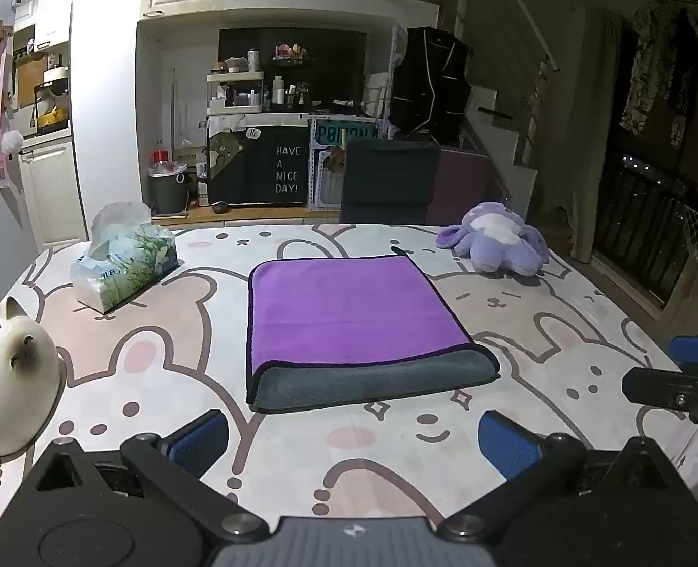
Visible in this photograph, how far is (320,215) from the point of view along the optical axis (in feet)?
7.58

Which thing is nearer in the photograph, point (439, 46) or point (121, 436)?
point (121, 436)

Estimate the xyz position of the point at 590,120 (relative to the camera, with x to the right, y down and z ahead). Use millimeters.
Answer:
(1960, -1405, 2459)

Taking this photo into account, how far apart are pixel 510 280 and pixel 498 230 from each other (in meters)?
0.11

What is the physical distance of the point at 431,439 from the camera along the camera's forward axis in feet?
1.17

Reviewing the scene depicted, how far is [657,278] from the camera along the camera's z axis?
2.17 meters

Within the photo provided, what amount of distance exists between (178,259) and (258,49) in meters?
2.07

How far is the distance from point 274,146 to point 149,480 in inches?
89.59

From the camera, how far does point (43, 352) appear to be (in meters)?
0.32

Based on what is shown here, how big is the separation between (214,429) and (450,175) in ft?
7.03

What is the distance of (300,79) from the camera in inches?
81.67

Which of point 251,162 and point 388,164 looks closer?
point 388,164

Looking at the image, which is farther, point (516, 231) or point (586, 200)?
point (586, 200)

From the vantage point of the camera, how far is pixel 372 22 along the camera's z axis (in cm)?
188.8

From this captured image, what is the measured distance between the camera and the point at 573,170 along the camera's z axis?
9.249 ft

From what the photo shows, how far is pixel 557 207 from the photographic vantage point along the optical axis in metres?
3.01

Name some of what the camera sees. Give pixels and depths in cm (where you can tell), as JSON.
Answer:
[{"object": "tissue pack", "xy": [125, 264], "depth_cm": 49.8}, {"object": "purple towel", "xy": [354, 310], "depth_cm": 54.0}, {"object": "purple plush toy", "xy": [499, 241], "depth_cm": 67.5}, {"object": "bunny-print cloth", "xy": [151, 360], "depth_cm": 41.5}, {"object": "dark chair", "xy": [389, 183], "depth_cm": 143.2}, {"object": "white ceramic cat", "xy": [3, 381]}]

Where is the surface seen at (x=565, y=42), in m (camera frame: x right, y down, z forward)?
(1.702, -2.002, 2.224)
